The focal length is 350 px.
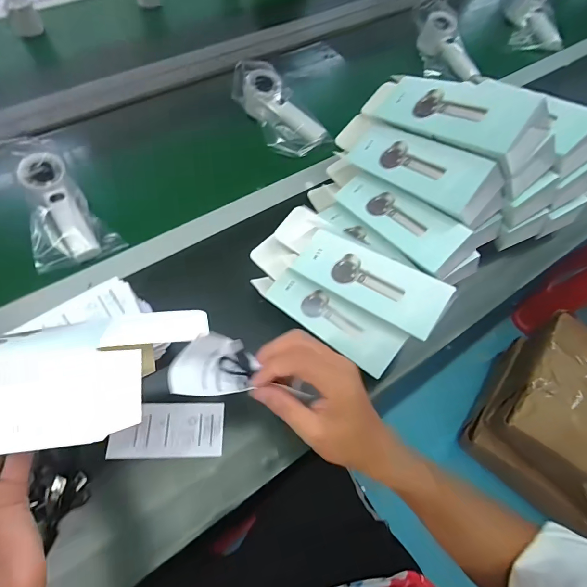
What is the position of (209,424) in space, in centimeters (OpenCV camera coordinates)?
(-9.3, 14.4, 38.8)

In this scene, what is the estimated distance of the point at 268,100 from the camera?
1.936ft

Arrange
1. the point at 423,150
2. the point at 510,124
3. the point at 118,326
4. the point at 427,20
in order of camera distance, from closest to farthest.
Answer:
the point at 118,326 → the point at 510,124 → the point at 423,150 → the point at 427,20

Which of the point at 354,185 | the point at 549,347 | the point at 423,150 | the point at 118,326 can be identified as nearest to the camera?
the point at 118,326

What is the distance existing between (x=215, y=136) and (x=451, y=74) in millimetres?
510

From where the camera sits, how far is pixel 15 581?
0.677ft

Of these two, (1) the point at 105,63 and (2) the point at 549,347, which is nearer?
(1) the point at 105,63

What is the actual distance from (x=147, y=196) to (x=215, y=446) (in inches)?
24.53

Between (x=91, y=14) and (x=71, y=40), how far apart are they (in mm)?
70

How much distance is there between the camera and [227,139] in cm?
78.6

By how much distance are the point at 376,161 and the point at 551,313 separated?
1048 mm

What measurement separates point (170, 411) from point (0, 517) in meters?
0.179

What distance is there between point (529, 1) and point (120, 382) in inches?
44.91

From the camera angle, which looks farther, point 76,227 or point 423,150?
point 76,227

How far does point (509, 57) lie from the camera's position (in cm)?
82.2

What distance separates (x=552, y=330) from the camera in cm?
106.1

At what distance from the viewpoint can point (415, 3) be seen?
2.426 feet

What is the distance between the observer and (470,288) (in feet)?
1.604

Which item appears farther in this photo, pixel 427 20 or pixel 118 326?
pixel 427 20

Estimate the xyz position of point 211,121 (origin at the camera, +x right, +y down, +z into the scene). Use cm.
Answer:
(-18.1, -37.5, 76.7)

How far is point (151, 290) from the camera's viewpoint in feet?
1.829

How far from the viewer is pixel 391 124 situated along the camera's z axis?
1.379 ft

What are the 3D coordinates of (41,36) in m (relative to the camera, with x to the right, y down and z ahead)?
(-0.541, -0.550, 0.740)
